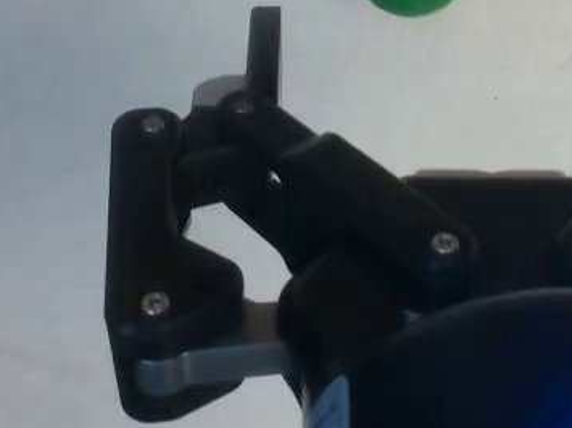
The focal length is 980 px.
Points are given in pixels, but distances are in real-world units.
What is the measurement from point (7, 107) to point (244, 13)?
0.114m

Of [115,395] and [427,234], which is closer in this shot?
[427,234]

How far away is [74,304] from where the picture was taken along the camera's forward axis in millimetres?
530

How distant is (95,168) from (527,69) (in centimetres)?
20.0

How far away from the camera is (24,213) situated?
478 mm

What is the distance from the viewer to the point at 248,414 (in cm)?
61.1

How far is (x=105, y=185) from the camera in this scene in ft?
1.527

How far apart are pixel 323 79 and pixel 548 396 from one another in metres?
0.321

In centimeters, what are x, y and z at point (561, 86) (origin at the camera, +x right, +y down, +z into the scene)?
(12.0, -5.6, 42.2)

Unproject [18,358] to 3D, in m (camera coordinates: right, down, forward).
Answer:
(-0.149, 0.080, 0.563)

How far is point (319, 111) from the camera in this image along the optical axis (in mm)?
431

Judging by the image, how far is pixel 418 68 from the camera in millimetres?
414

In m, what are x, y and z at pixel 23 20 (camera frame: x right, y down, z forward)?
(-0.105, -0.078, 0.396)

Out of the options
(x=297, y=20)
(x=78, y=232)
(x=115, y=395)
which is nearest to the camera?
(x=297, y=20)

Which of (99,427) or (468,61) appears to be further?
(99,427)

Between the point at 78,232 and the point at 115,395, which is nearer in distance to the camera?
the point at 78,232

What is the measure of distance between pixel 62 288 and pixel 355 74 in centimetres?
20.4

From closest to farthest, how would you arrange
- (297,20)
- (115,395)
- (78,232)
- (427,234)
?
(427,234) < (297,20) < (78,232) < (115,395)

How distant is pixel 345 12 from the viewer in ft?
1.289

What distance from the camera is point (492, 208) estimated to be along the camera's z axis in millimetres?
149

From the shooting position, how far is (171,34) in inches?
15.79

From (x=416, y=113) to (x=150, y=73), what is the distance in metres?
0.118
